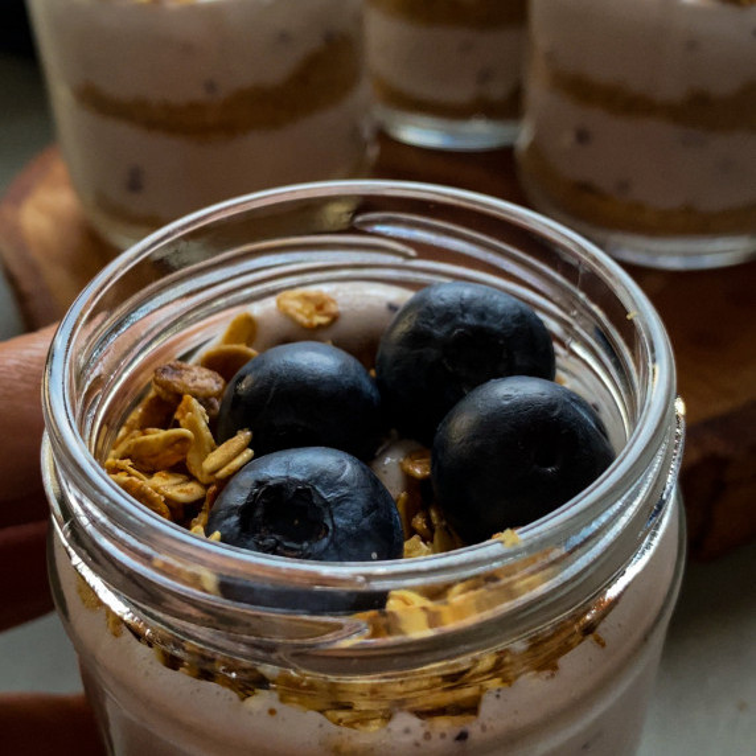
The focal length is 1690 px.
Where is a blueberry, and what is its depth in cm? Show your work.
Position in the image: (309, 508)
Edges: (217, 500), (399, 520)
Size in pixels = √((399 − 217)² + (520 − 500)²) = 183 px
Actual size ≈ 1.8 cm
Distance from the camera = focal length × actual size / size in pixels = 1690 × 1.8 / 183 = 16.6 cm
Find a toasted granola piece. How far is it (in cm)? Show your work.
Position in the image: (198, 436)
Edges: (188, 394), (205, 484)
Size in pixels = √((205 − 188)² + (484 − 394)²) = 92 px
Actual size ≈ 1.0 cm
Distance from the camera = focal length × actual size / size in pixels = 1690 × 1.0 / 92 = 18.4 cm
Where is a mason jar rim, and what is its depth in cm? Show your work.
Position in the image: (361, 571)
Edges: (49, 418), (673, 386)
Size in pixels = √((673 − 49)² + (418 − 386)²) = 625 px
Actual size ≈ 6.1 cm
Distance from the camera = focal length × actual size / size in pixels = 1690 × 6.1 / 625 = 16.5 cm
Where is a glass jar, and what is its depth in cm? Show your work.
Position in the image: (450, 609)
Edges: (48, 456), (677, 562)
Size in pixels = √((677 − 48)² + (562 − 456)²) = 638 px
Actual size ≈ 6.4 cm
Distance from the camera = focal length × actual size / size in pixels = 1690 × 6.4 / 638 = 17.0 cm
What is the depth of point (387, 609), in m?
0.155
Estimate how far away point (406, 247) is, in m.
0.212
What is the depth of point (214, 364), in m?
0.196
